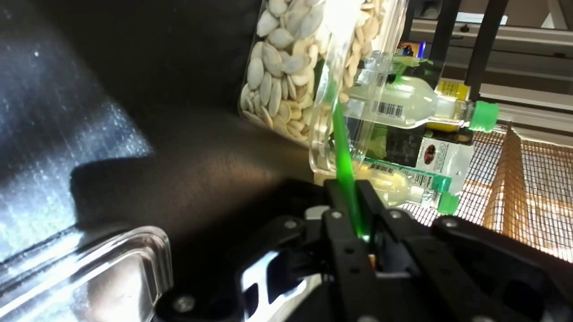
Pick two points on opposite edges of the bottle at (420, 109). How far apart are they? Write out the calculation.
Physical span: about 4.1 cm
Edges: (418, 126), (425, 81)
Span in the image = sqrt((425 - 418)^2 + (126 - 81)^2) = 46 px
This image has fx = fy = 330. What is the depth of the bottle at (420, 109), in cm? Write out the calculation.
Depth = focal length * physical span / span in the image = 330 * 4.1 / 46 = 29.4 cm
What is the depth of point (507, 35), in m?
2.712
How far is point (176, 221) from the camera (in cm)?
18.7
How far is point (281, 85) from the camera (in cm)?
19.9
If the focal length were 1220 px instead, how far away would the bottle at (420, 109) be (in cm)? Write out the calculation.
Depth = focal length * physical span / span in the image = 1220 * 4.1 / 46 = 108.7 cm
